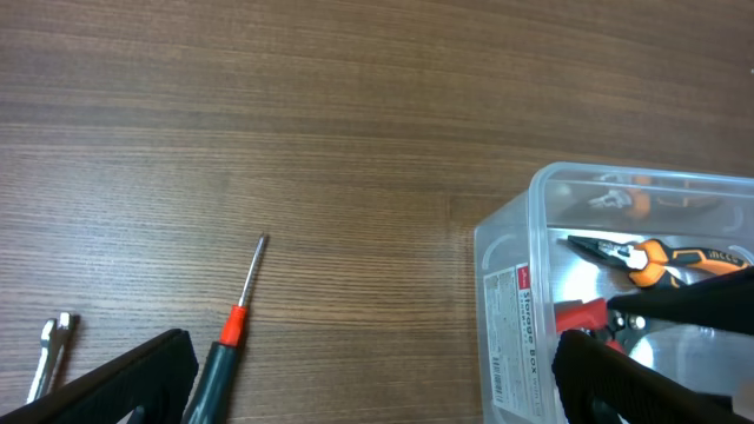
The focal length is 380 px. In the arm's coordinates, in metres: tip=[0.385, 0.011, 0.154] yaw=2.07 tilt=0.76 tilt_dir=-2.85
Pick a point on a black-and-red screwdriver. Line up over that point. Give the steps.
Black-and-red screwdriver: at (207, 406)
Where the gripper would land: (328, 332)
Gap right in the picture: about -0.068 m
Gap up in the picture: about -0.041 m
Picture right, in the arm's axes = (cos(yaw), sin(yaw)) = (cos(2.07), sin(2.07)) = (-0.479, 0.878)
Picture up, in the arm's axes = (-sin(yaw), cos(yaw)) = (-0.878, -0.479)
Move = gap right * picture right + gap up * picture up = -0.068 * (-0.479, 0.878) + (-0.041) * (-0.878, -0.479) = (0.069, -0.040) m
Goal = tip + move = (0.385, 0.011) + (0.069, -0.040) = (0.454, -0.029) m
Distance to move = sqrt(0.069^2 + (-0.040)^2) = 0.080 m
Lined up already (within 0.02 m)? 0.080 >= 0.02, so no
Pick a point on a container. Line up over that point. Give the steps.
Container: at (685, 207)
Where the gripper would land: (328, 332)
Gap right in the picture: about 0.240 m
Gap up in the picture: about 0.085 m
Picture right, in the arm's axes = (cos(yaw), sin(yaw)) = (cos(2.07), sin(2.07)) = (-0.479, 0.878)
Picture up, in the arm's axes = (-sin(yaw), cos(yaw)) = (-0.878, -0.479)
Move = gap right * picture right + gap up * picture up = 0.240 * (-0.479, 0.878) + 0.085 * (-0.878, -0.479) = (-0.190, 0.170) m
Goal = tip + move = (0.385, 0.011) + (-0.190, 0.170) = (0.195, 0.181) m
Distance to move = sqrt((-0.190)^2 + 0.170^2) = 0.255 m
Lined up already (within 0.02 m)? 0.255 >= 0.02, so no
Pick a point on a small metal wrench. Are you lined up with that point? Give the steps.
Small metal wrench: at (59, 329)
Where the gripper would land: (328, 332)
Gap right in the picture: about -0.157 m
Gap up in the picture: about 0.001 m
Picture right, in the arm's axes = (cos(yaw), sin(yaw)) = (cos(2.07), sin(2.07)) = (-0.479, 0.878)
Picture up, in the arm's axes = (-sin(yaw), cos(yaw)) = (-0.878, -0.479)
Move = gap right * picture right + gap up * picture up = -0.157 * (-0.479, 0.878) + 0.001 * (-0.878, -0.479) = (0.074, -0.138) m
Goal = tip + move = (0.385, 0.011) + (0.074, -0.138) = (0.459, -0.127) m
Distance to move = sqrt(0.074^2 + (-0.138)^2) = 0.157 m
Lined up (within 0.02 m)? 0.157 >= 0.02, so no
